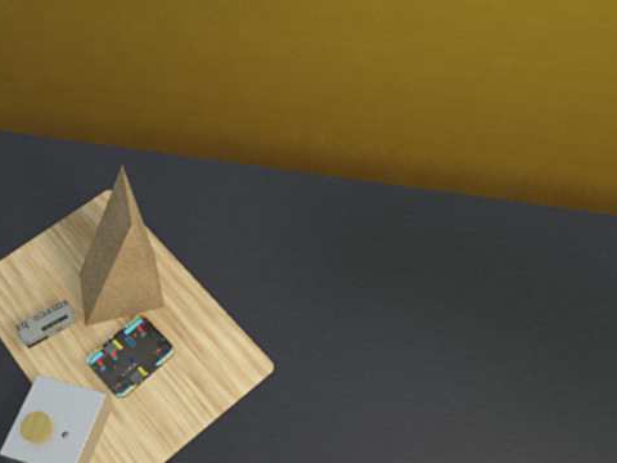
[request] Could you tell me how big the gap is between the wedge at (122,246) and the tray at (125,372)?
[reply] 0.008 metres.
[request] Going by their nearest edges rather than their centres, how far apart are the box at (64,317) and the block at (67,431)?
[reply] 0.056 metres.
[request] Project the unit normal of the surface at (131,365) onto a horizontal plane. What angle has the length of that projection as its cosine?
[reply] 90°.
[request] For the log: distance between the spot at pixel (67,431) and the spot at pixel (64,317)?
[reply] 0.150 metres.
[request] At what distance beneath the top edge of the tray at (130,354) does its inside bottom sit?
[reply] 0.008 metres.
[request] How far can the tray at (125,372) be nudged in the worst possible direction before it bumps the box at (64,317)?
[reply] 0.050 metres.
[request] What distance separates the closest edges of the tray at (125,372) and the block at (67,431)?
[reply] 0.009 metres.
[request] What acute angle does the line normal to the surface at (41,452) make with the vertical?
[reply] 0°.
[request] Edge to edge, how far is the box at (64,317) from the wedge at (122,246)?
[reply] 0.008 metres.
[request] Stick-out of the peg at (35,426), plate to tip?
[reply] 0.009 metres.
